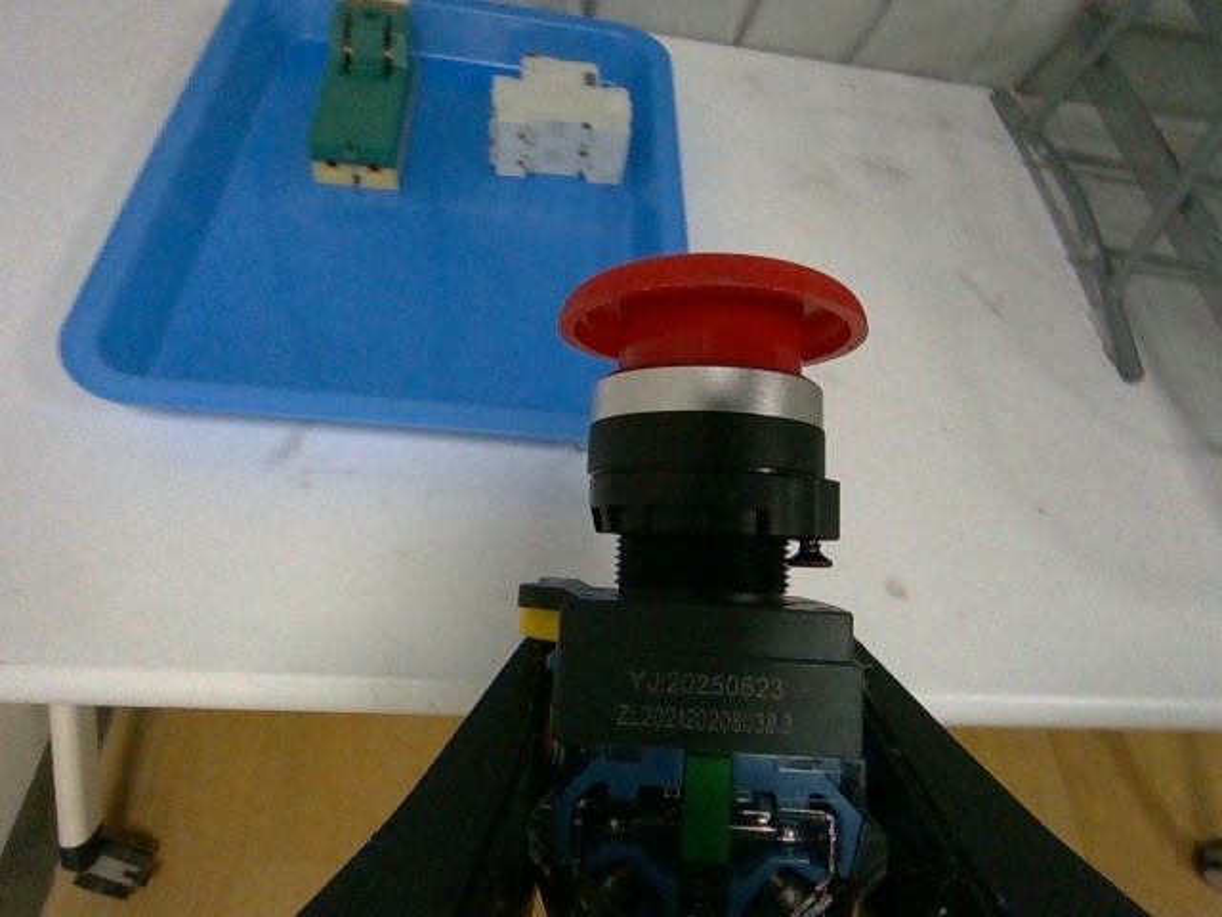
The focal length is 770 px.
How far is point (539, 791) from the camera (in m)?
0.07
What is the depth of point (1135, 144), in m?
0.46
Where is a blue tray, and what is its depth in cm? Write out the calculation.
Position in the image: (252, 287)
Edge pixels: (135, 189), (685, 234)
Size in the image = √((685 - 135)² + (234 - 189)²) = 552 px
Real size ≈ 26.2 cm
Depth = focal length · real size / size in the image = 770 · 26.2 / 552 = 36.5 cm
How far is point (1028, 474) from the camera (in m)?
0.38
